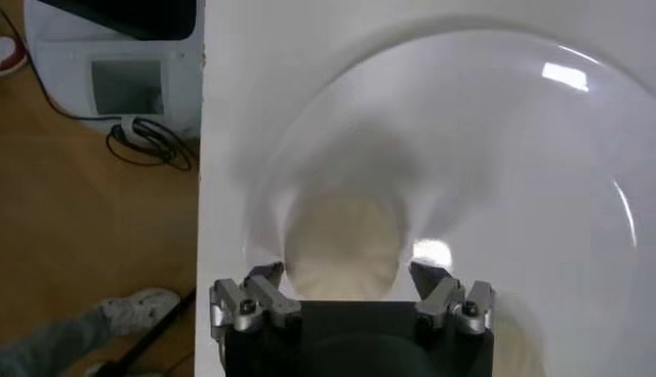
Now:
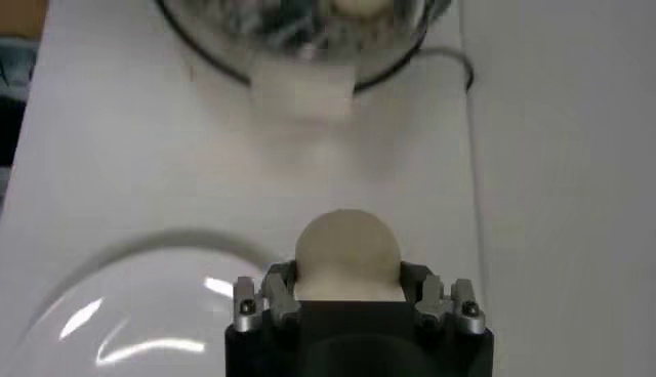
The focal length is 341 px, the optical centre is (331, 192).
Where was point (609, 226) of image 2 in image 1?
out of view
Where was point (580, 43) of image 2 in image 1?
out of view
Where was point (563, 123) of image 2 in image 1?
out of view
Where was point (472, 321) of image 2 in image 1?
on the gripper
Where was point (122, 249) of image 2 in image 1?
[368, 49]
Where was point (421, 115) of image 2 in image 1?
out of view
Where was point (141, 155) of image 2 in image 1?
out of view
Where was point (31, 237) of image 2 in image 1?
[246, 33]
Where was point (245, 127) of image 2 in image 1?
out of view
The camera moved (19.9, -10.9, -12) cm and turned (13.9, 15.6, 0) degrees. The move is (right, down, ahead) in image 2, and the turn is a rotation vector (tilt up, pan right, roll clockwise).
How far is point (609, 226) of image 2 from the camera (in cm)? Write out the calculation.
In image 1: out of view, so can't triangulate
Estimated depth ≈ 31.2 cm
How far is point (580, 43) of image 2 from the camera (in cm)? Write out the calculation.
In image 1: out of view, so can't triangulate
Estimated depth ≈ 35.7 cm
